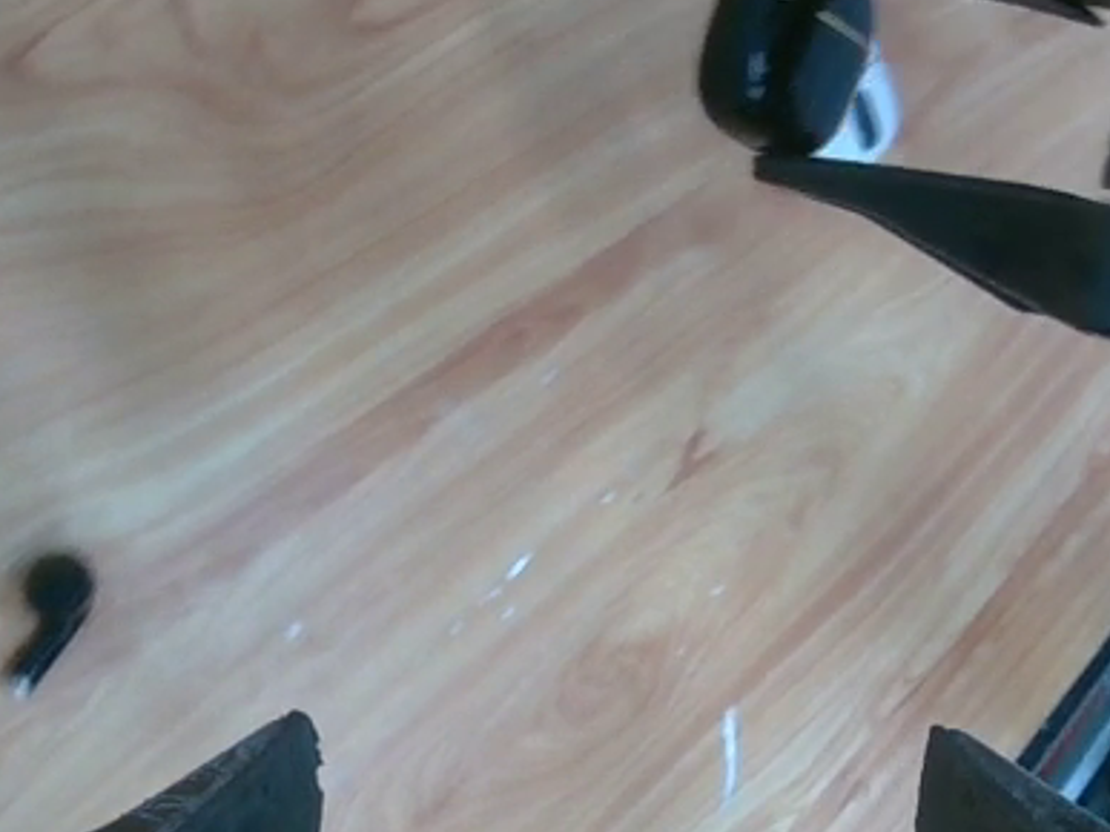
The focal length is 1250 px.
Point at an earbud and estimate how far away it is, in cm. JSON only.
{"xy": [50, 606], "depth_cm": 27.0}
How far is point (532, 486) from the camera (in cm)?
35.6
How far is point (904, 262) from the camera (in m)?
0.462
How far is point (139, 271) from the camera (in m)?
0.283
